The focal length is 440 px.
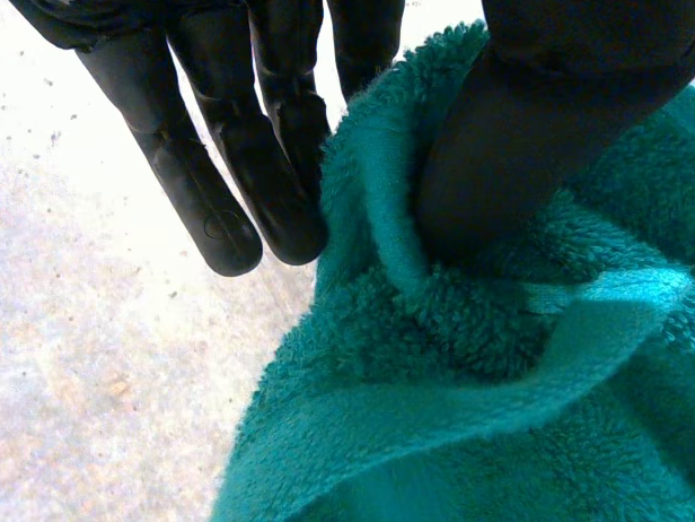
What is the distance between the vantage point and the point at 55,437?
0.546 m

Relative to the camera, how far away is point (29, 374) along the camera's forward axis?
1.819 feet

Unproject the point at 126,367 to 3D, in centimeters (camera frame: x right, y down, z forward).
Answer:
(-29.6, 14.3, 58.9)

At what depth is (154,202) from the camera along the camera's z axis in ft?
2.134

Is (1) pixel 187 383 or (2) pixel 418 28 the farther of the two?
(2) pixel 418 28

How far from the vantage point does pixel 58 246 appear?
0.598m

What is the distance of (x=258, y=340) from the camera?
0.650 metres

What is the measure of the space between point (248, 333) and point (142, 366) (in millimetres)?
147

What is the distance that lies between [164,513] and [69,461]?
0.135 meters

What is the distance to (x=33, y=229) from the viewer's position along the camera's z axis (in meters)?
0.594

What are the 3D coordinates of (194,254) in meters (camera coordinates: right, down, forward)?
(-0.225, -0.009, 0.651)

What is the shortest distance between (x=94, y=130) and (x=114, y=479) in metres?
0.484

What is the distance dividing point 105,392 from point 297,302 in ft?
0.932

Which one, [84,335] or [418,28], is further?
[418,28]

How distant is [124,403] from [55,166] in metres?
0.344

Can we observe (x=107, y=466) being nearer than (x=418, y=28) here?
Yes

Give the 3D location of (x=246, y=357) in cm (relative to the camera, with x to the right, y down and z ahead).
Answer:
(-14.6, 14.0, 63.9)

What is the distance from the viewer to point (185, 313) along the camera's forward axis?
62.8 cm

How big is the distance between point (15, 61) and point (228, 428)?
1.988ft

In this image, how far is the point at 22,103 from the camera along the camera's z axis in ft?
2.061

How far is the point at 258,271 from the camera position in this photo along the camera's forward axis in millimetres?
675
